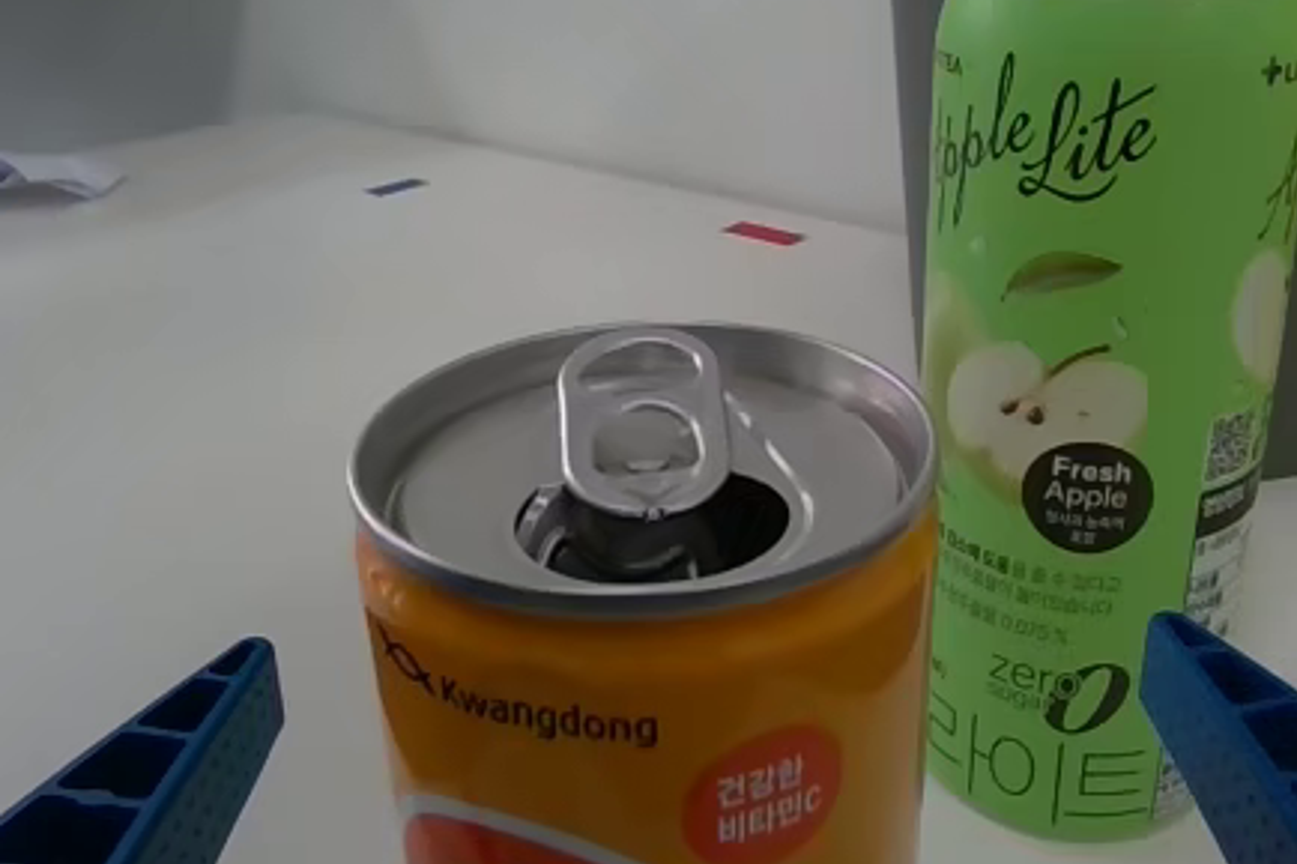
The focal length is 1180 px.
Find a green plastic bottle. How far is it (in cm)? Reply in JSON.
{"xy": [1128, 318], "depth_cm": 18.5}
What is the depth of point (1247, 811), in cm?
11.7
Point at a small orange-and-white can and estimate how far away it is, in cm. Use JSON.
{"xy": [649, 811], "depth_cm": 8.8}
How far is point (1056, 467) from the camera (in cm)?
19.7
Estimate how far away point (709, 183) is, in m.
0.688
